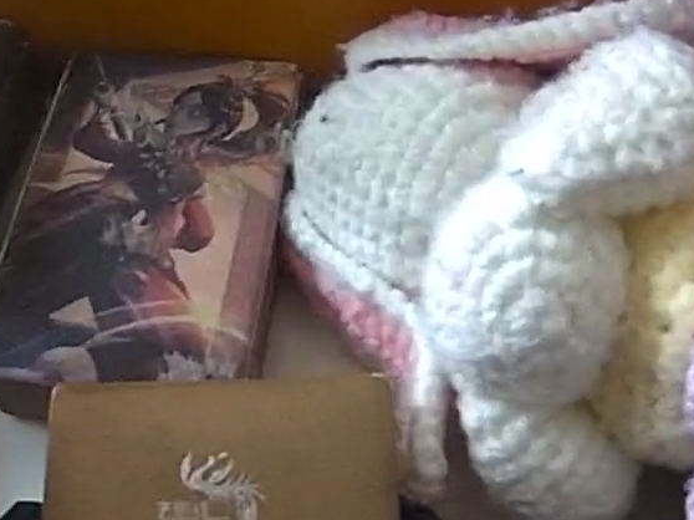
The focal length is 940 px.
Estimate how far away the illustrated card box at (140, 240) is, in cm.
20.8
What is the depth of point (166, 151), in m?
0.21
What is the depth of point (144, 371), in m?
0.18
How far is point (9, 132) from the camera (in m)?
0.22
